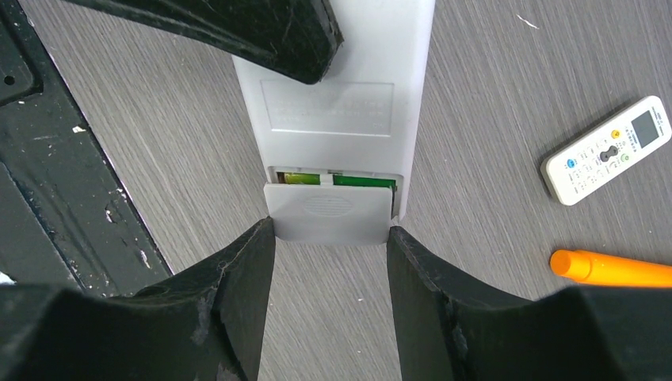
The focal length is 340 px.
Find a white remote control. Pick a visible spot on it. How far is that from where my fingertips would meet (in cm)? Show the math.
Where the fingertips would meet: pixel (330, 230), depth ≈ 14.9 cm
White remote control: pixel (631, 135), depth ≈ 31.5 cm
Forward = object depth - fingertip depth = 31.5 - 14.9 = 16.6 cm
Right of the fingertips ≈ 27.5 cm
Down from the fingertips ≈ -6.9 cm
Straight-line distance = √(forward² + right² + down²) = √(16.6² + 27.5² + (-6.9)²) = 32.9 cm
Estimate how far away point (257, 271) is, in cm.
11.3
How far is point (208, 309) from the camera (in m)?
0.07
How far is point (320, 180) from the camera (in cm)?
12.4
